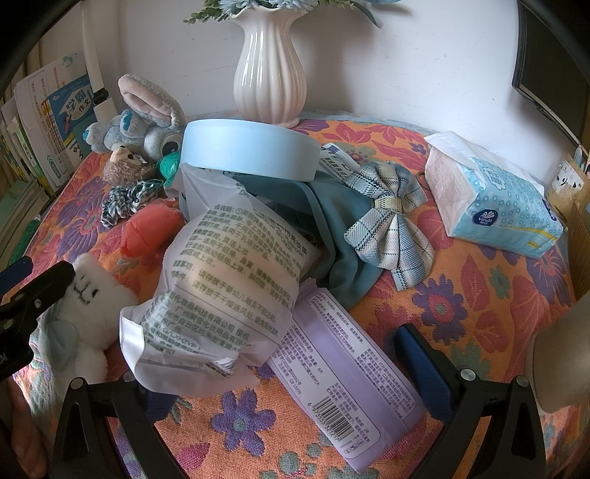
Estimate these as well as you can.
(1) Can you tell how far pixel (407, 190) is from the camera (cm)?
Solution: 12.7 cm
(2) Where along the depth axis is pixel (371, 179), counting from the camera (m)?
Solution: 0.113 m
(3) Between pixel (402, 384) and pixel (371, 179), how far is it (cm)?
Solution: 10.1 cm
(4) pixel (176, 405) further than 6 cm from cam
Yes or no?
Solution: yes
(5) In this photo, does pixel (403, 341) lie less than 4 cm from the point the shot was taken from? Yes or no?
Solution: no
